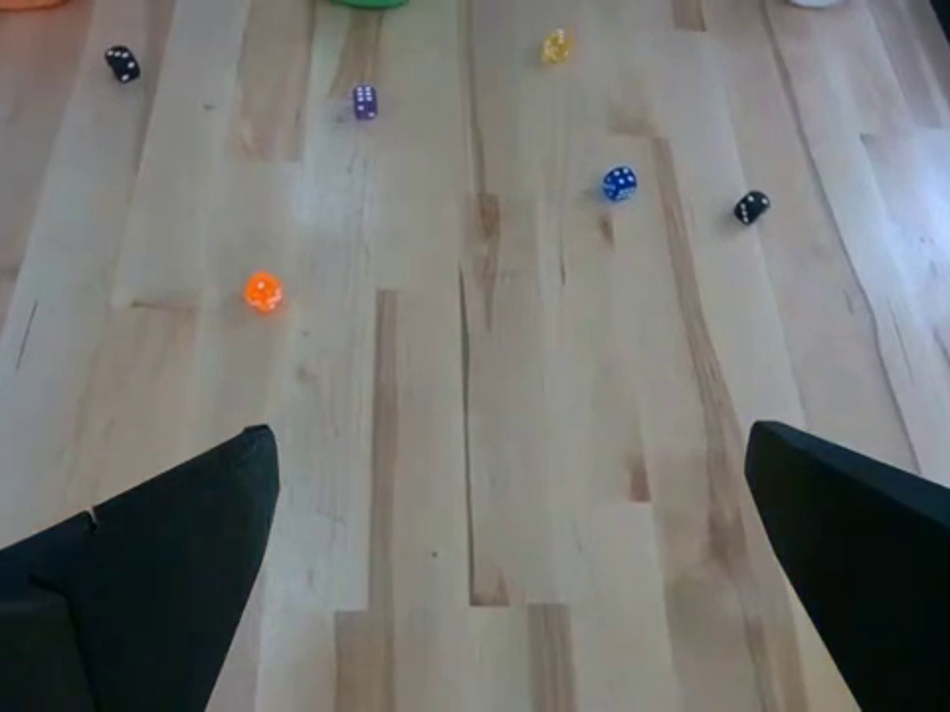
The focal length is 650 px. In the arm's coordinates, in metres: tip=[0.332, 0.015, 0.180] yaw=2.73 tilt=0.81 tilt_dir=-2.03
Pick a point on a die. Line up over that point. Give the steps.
Die: at (753, 206)
Spot straight below the gripper: (473, 586)
Gap right in the picture ≈ 0.158 m
Gap up in the picture ≈ 0.205 m
Picture right, in the arm's axes = (cos(yaw), sin(yaw)) = (cos(2.73), sin(2.73)) = (-0.916, 0.400)
Picture up, in the arm's axes = (-sin(yaw), cos(yaw)) = (-0.400, -0.916)
Move = gap right × picture right + gap up × picture up = 0.158 × (-0.916, 0.400) + 0.205 × (-0.400, -0.916) = (-0.227, -0.125) m
New position = tip + move = (0.332, 0.015) + (-0.227, -0.125) = (0.105, -0.110) m
Distance to move = √((-0.227)² + (-0.125)²) = 0.259 m
Lined up to begin with (within 0.02 m)? 0.259 ≥ 0.02, so no
